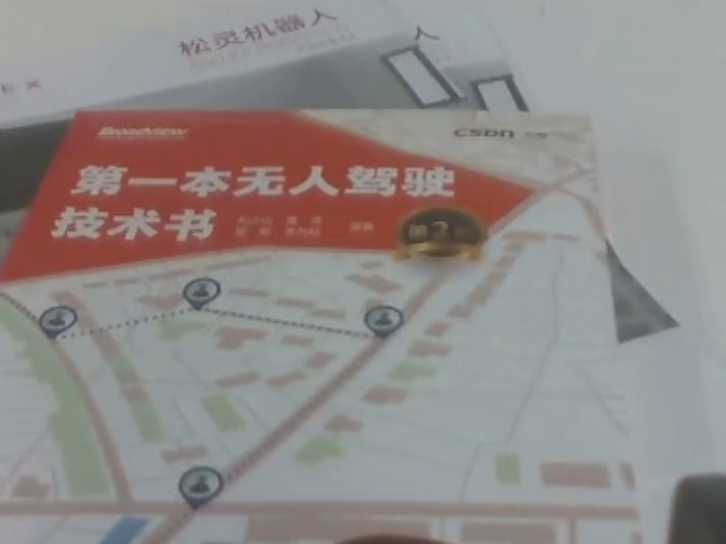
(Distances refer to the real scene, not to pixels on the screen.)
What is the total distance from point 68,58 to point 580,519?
1.029 feet

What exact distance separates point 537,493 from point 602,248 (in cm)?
9.6

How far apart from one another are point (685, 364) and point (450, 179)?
9.4 centimetres

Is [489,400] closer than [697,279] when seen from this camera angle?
Yes

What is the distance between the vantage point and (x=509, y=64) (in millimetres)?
472

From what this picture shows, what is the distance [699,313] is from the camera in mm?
354

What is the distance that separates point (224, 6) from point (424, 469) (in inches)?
11.71

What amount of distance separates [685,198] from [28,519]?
0.235 m

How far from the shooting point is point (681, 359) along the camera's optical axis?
33.9 cm

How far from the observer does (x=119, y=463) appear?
0.956 feet

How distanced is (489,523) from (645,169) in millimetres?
179

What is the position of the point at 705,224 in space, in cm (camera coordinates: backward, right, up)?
(-38.7, 10.7, 1.5)

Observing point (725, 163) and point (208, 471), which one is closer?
point (208, 471)

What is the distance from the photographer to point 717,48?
0.474 metres

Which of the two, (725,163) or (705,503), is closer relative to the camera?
(705,503)

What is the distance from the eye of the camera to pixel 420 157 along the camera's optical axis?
0.392 m

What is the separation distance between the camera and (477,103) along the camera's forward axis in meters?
0.451

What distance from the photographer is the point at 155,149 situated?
1.325 ft

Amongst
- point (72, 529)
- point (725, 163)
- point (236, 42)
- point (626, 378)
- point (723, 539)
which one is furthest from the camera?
point (236, 42)

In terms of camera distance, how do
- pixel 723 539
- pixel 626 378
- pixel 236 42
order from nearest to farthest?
pixel 723 539 < pixel 626 378 < pixel 236 42

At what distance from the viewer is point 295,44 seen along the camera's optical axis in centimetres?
49.4

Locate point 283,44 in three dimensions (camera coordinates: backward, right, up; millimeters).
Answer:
(-495, -33, 93)

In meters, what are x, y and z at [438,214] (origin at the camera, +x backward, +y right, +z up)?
(-0.368, 0.023, 0.017)
